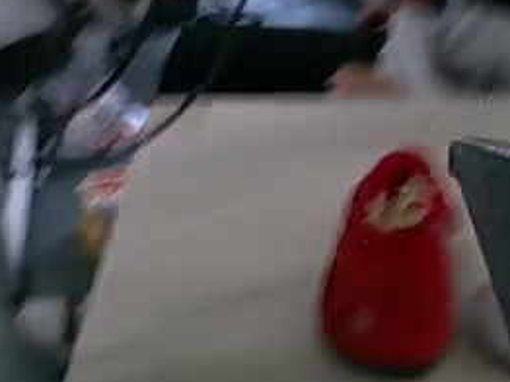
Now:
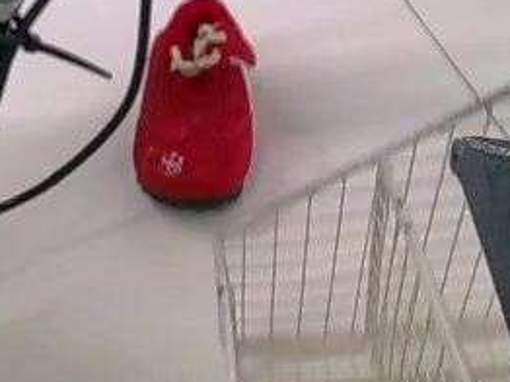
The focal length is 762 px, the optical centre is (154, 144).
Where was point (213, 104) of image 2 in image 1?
[409, 266]
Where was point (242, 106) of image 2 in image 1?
[441, 273]
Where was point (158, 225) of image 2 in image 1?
out of view
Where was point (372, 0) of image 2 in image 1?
out of view
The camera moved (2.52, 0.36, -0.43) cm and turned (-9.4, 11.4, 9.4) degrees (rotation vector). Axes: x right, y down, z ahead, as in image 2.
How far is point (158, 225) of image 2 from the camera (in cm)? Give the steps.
Same point in image 1: out of view, so can't triangulate
Depth ≈ 44.9 cm
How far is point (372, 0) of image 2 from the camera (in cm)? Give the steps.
Same point in image 1: out of view, so can't triangulate
Depth ≈ 61.0 cm
